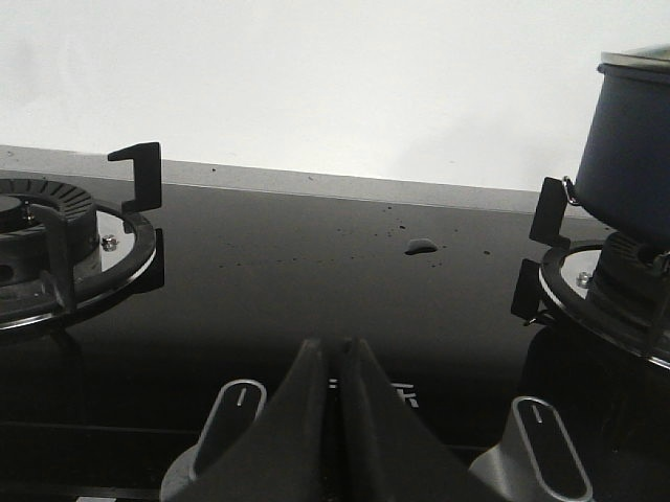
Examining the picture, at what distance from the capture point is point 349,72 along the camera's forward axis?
0.525 m

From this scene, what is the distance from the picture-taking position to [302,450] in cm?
7.1

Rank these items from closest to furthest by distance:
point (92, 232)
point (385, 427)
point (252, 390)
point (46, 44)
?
1. point (385, 427)
2. point (252, 390)
3. point (92, 232)
4. point (46, 44)

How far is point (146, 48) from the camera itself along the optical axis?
504mm

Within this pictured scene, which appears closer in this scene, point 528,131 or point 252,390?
point 252,390

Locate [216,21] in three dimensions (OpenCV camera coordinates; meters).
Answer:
(-0.115, -0.201, 0.499)

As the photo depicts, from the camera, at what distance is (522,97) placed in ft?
1.778

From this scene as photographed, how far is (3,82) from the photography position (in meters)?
0.511

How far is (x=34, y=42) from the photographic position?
497 mm

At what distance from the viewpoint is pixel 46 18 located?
1.604ft

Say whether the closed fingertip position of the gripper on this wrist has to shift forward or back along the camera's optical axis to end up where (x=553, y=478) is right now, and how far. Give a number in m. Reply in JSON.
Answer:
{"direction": "forward", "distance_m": 0.029}

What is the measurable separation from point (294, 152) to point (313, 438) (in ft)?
1.621

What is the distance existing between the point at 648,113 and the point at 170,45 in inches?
16.46

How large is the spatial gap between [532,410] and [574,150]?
1.522ft

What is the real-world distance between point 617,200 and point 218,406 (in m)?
0.237

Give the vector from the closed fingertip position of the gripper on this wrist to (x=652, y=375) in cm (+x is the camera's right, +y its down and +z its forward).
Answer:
(16.4, 4.2, 15.3)

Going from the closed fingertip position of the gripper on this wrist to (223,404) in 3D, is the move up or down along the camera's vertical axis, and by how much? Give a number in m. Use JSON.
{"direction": "down", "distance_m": 0.022}

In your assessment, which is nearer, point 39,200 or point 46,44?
point 39,200

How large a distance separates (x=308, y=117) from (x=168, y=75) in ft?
0.474

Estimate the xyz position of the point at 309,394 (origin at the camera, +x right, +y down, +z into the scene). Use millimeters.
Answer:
(-4, 28, 87)

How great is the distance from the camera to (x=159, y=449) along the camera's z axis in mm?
198

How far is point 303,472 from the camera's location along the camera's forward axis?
0.217ft

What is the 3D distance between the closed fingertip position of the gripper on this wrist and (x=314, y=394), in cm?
3.0

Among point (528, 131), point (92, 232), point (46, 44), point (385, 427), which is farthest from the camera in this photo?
point (528, 131)

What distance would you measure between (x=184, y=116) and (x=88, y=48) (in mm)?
106

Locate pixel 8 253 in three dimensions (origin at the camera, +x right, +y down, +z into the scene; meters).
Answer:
(-0.166, 0.012, 0.265)
